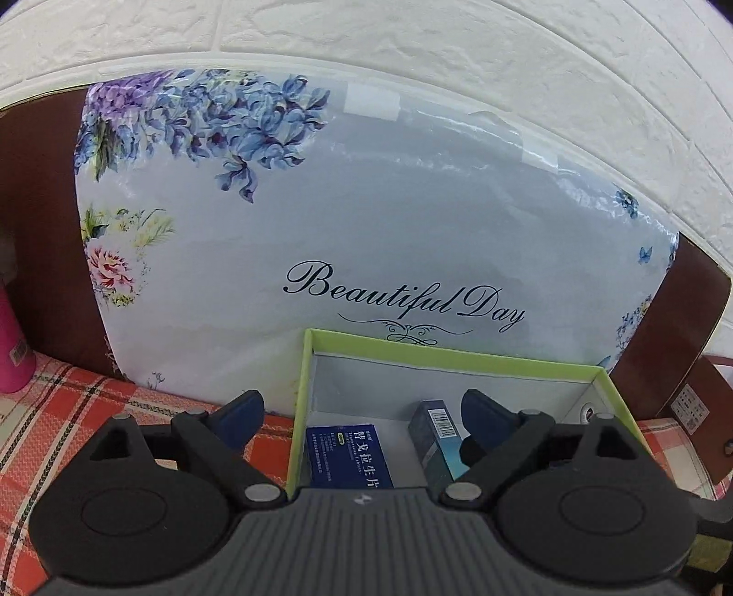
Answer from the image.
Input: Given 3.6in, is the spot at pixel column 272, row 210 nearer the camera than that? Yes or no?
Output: No.
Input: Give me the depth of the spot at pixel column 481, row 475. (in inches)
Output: Approximately 2.6in.
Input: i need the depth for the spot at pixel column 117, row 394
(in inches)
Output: About 9.7in from the camera.
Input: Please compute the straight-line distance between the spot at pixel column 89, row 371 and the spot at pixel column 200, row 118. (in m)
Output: About 0.269m apart.
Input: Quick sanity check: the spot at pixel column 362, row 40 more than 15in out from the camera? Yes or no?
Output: No.
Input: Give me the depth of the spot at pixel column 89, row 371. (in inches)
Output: Looks like 10.1in.
